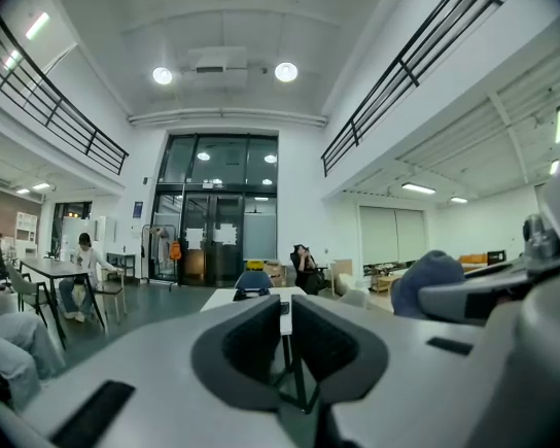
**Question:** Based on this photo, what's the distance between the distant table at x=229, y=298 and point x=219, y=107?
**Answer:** 4.57m

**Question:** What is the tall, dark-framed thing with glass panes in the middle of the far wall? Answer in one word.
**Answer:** Door

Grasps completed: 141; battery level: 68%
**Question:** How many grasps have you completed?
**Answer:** I have completed 141 grasps.

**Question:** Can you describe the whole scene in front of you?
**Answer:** My dark gripper jaws are over a pale table in a tall, white-walled room with upper-level railings on the left and right. At the back there is a large glass entrance with a rack of clothes beside it. People are seated around the room, including one at a table on the left and one in dark clothes near the far wall.

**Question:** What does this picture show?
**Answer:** It shows a wide-angle view over a pale tabletop into a bright, high-ceilinged room with white walls, railings on both sides and a few people sitting around.

